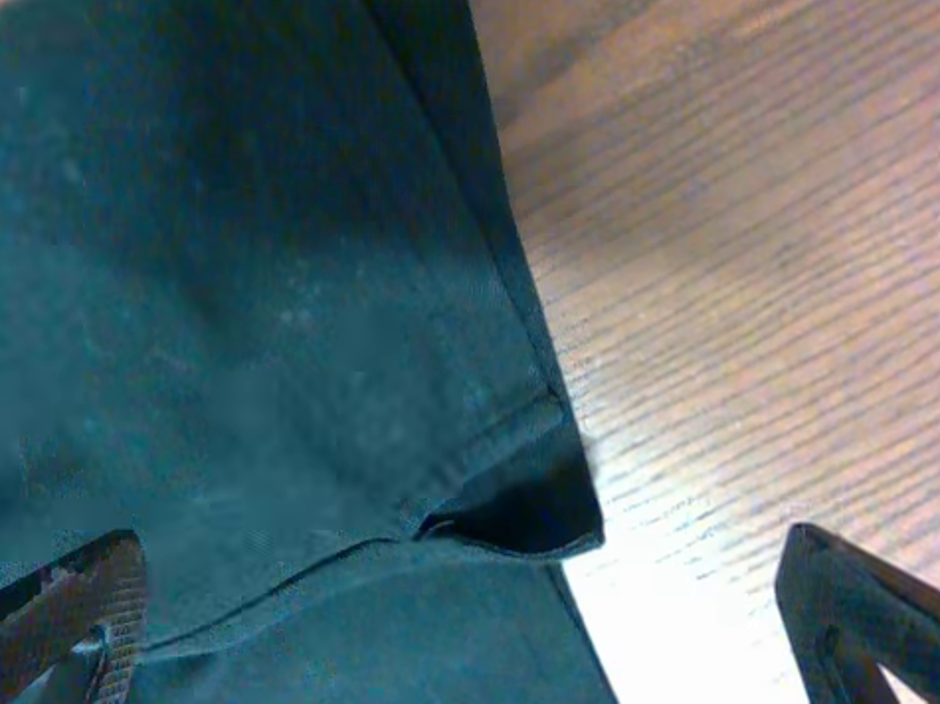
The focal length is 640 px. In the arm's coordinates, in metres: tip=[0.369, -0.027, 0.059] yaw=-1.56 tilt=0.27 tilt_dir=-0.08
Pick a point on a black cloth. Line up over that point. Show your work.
Black cloth: pixel (188, 329)
Spot straight below the gripper: (451, 437)
Error right in the picture ≈ -0.065 m
Error up in the picture ≈ 0.028 m
Picture right, in the arm's axes = (cos(yaw), sin(yaw)) = (cos(-1.56), sin(-1.56)) = (0.011, -1.000)
Picture up, in the arm's axes = (-sin(yaw), cos(yaw)) = (1.000, 0.011)
Move = error right × picture right + error up × picture up = -0.065 × (0.011, -1.000) + 0.028 × (1.000, 0.011) = (0.027, 0.065) m
Target = tip + move = (0.369, -0.027) + (0.027, 0.065) = (0.396, 0.038) m
Length of the move = √(0.027² + 0.065²) = 0.070 m
Lined up before the move (within 0.02 m)? 0.070 ≥ 0.02, so no
